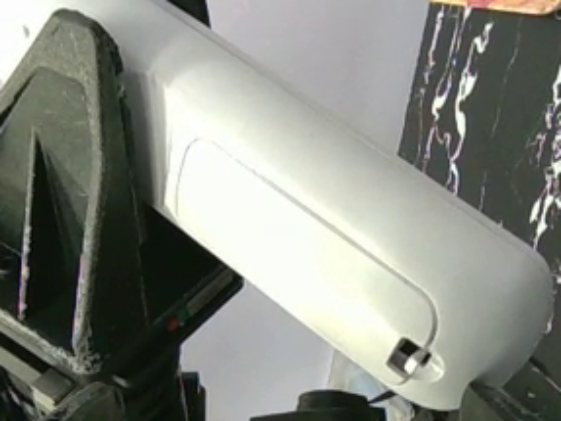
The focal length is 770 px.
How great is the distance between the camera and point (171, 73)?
0.500 feet

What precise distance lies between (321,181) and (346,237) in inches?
0.45

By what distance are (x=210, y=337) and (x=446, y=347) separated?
0.622m

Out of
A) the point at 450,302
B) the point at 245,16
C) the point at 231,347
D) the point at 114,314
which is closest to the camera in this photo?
the point at 450,302

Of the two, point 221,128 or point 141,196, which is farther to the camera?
point 141,196

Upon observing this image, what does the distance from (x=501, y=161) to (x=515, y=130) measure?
0.075 feet

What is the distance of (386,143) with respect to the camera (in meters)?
0.714

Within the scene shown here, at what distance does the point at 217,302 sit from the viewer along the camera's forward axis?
0.694 ft

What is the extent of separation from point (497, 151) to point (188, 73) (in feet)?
1.297

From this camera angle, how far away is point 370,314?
14.0cm

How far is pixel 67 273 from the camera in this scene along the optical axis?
18.9 centimetres

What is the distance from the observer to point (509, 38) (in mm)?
518

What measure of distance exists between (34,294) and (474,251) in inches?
4.26

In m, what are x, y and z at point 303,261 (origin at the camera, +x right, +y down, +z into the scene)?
(0.005, 0.010, 0.146)

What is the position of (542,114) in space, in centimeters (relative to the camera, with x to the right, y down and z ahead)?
(15.8, -5.7, 46.6)

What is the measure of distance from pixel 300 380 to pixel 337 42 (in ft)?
1.091

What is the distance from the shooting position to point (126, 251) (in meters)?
0.172

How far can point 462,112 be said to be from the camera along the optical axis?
1.874ft

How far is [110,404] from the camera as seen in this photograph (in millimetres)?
135

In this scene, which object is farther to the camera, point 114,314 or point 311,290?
point 114,314

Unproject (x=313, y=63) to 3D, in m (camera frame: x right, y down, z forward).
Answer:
(0.029, -0.124, 0.678)

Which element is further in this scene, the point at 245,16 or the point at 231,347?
the point at 231,347

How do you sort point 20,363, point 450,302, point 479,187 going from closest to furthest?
1. point 450,302
2. point 20,363
3. point 479,187
